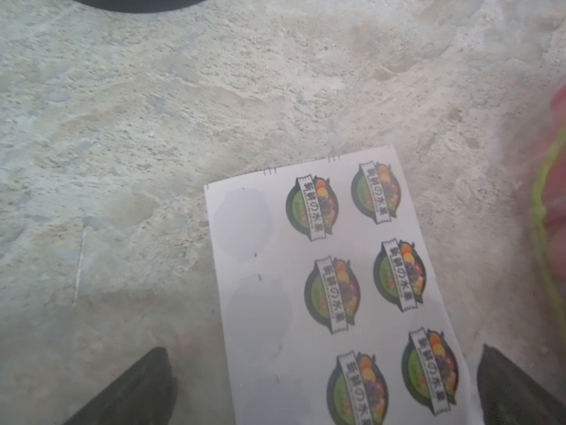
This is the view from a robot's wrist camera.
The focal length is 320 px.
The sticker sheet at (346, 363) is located 0.010 meters from the end effector's fingertips.
